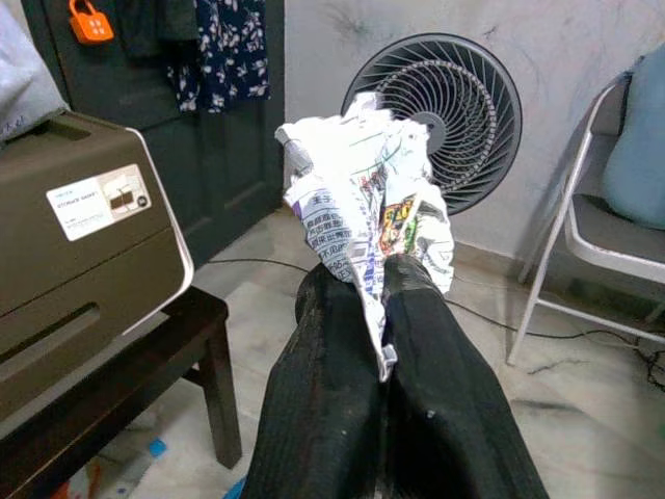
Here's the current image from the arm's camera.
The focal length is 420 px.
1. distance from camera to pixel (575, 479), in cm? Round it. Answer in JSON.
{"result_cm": 86}
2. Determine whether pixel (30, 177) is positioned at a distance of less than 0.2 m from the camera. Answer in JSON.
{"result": false}
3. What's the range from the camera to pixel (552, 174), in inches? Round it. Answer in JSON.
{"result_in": 49}
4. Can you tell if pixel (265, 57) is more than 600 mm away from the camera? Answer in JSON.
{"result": true}
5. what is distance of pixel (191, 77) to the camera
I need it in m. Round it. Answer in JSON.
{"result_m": 1.03}
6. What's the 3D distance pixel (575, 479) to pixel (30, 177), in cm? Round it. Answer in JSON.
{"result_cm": 106}
